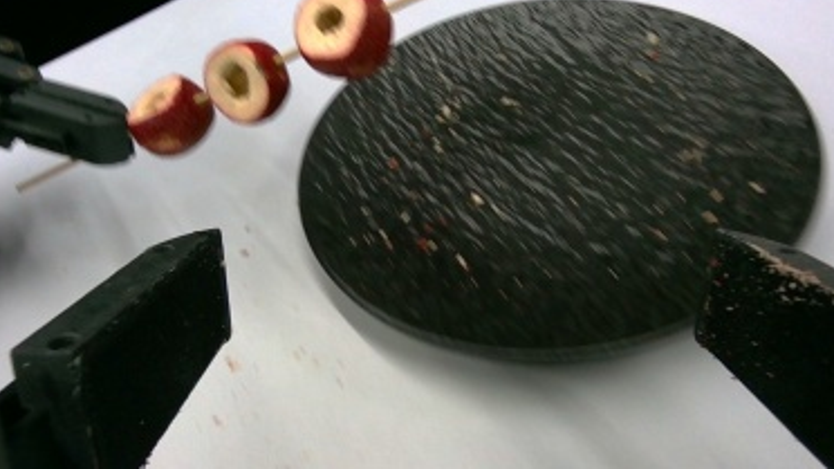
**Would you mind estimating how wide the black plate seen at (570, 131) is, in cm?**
About 19.7 cm, judging by the image.

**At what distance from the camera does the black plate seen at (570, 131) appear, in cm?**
About 22.1 cm from the camera.

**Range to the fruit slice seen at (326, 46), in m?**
It's about 0.166 m away.

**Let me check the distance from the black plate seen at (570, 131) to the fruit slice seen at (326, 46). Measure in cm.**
Close to 11.6 cm.

